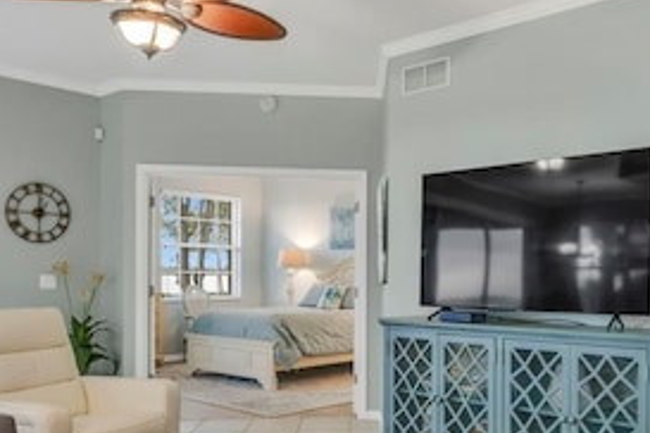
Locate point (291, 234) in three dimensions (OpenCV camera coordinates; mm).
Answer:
(-396, 276, 9170)

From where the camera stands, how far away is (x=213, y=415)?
5330 millimetres

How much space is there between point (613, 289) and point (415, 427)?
1.31 meters

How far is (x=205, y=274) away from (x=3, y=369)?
5344mm

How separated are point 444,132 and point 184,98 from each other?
2314 mm

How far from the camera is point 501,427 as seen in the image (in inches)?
122

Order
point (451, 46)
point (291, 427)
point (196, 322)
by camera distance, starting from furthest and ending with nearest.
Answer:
1. point (196, 322)
2. point (291, 427)
3. point (451, 46)

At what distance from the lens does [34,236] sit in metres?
5.36

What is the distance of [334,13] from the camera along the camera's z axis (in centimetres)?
387

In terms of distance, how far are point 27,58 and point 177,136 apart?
1.09 m

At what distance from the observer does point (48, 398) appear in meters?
3.40

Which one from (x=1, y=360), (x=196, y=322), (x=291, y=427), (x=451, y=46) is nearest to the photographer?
(x=1, y=360)

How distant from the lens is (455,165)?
12.8 ft

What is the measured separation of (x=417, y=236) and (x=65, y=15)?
2.42 m

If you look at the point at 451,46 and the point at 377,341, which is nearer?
the point at 451,46

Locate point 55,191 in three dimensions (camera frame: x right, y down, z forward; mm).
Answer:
(-2021, -157, 5494)

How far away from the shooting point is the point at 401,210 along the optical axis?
4.23m

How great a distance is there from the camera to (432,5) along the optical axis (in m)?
3.69

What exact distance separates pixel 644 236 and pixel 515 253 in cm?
67

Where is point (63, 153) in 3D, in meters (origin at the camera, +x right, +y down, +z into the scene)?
(-1.97, -0.45, 5.53)

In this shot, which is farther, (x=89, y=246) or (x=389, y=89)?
(x=89, y=246)

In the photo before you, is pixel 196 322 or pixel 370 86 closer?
pixel 370 86

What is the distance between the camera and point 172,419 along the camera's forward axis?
11.4 ft
